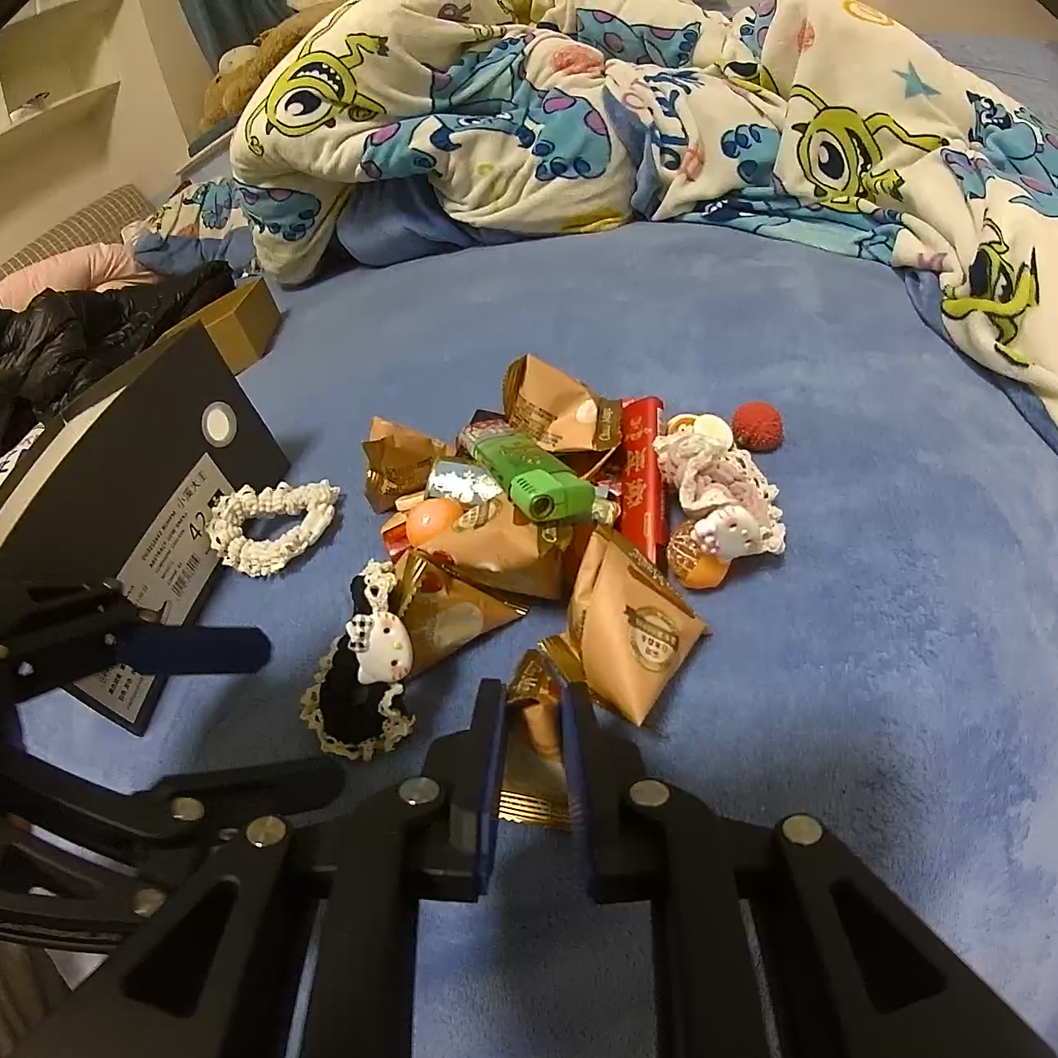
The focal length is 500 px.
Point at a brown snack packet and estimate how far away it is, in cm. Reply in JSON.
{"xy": [547, 402], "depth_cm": 19.8}
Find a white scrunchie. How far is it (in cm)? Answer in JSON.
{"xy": [316, 501], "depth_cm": 24.8}
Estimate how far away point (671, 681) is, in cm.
15.5
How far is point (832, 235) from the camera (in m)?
0.35
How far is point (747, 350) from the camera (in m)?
0.27
